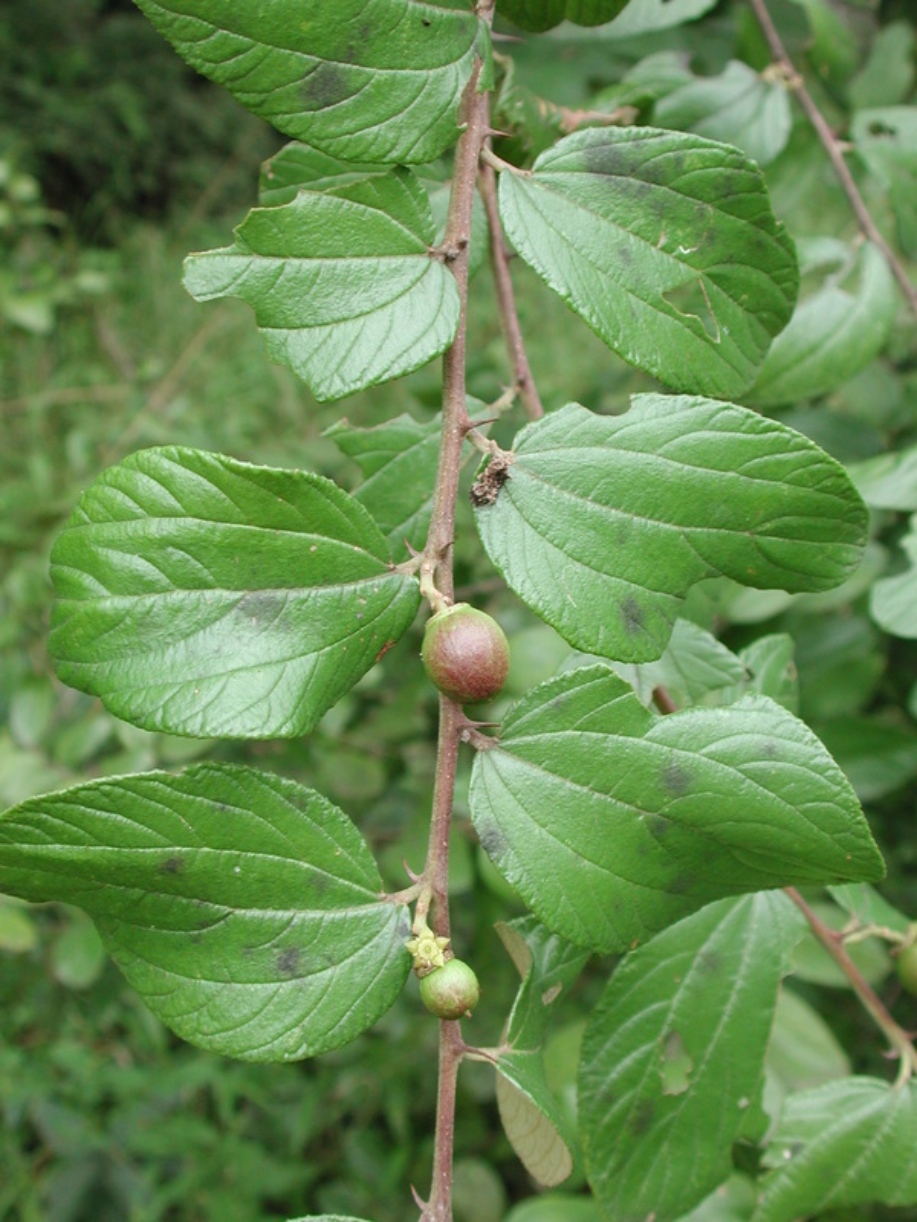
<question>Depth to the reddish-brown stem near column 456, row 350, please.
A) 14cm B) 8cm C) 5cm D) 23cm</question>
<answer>D</answer>
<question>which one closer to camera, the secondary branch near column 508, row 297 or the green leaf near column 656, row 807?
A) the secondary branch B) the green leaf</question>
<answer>B</answer>
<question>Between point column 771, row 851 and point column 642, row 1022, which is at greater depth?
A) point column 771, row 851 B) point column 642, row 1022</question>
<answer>B</answer>
